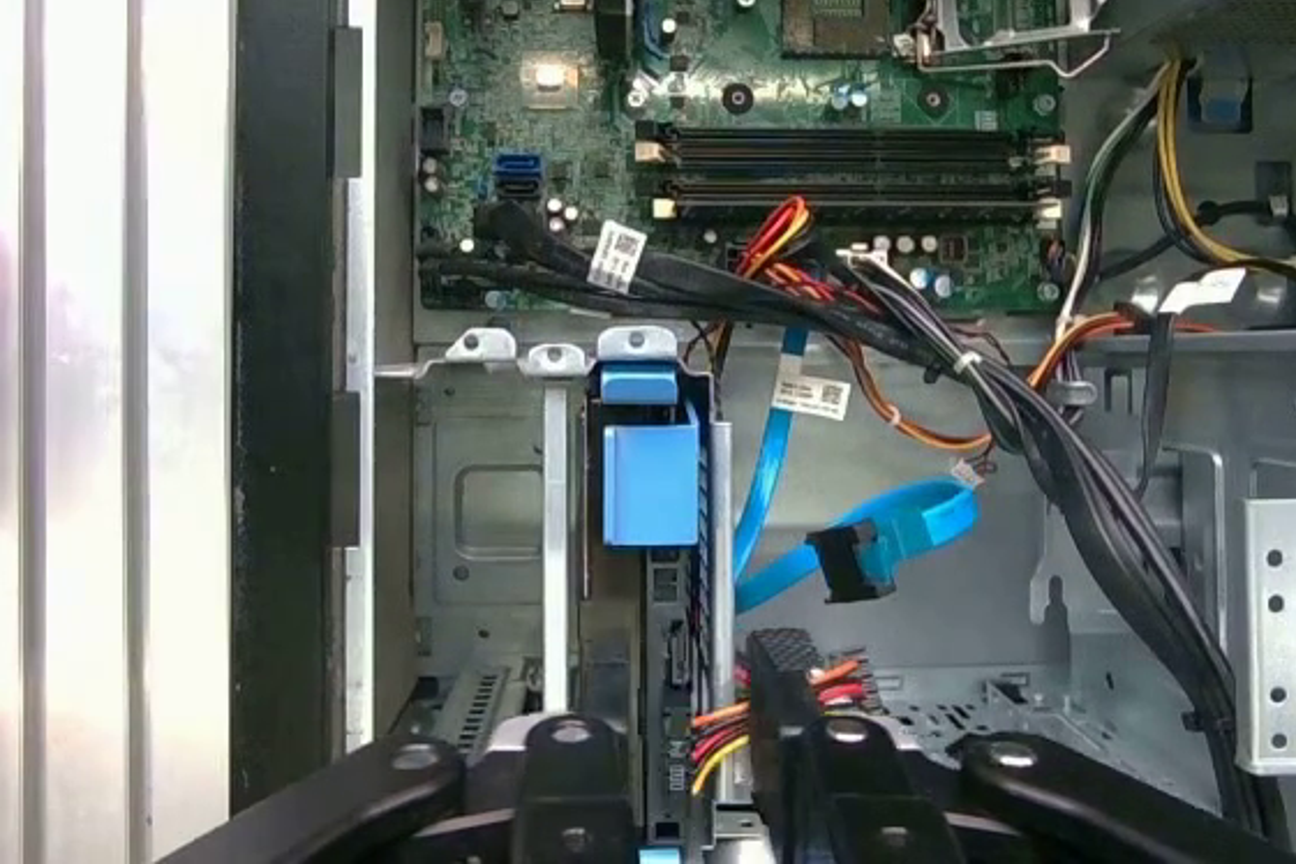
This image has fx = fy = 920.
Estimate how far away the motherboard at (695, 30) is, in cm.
35.0
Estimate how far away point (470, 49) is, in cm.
34.5
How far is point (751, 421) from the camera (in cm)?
35.7
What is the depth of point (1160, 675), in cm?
29.6
